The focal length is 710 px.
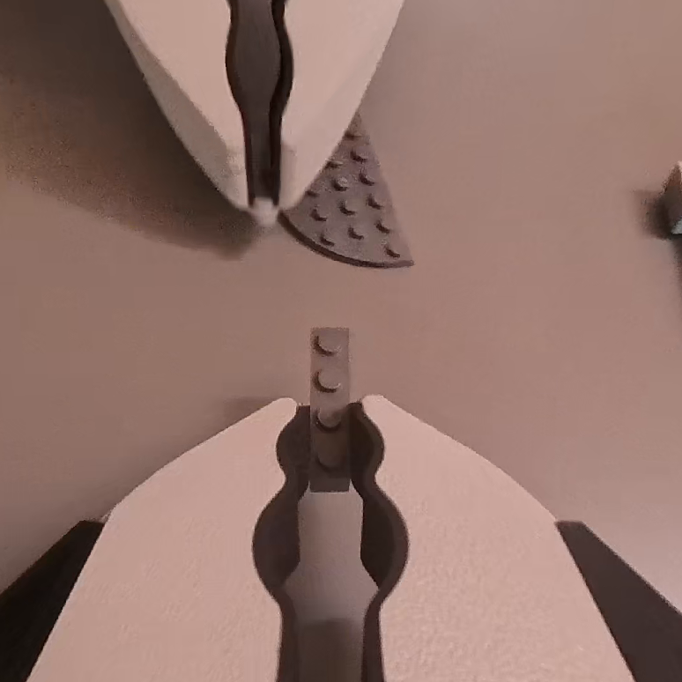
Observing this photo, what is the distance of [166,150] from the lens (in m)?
0.214

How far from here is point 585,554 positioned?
8.7 cm

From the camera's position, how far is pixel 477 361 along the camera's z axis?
18.8cm

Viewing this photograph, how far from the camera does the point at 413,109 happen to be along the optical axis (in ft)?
0.738

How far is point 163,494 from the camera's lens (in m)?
0.098
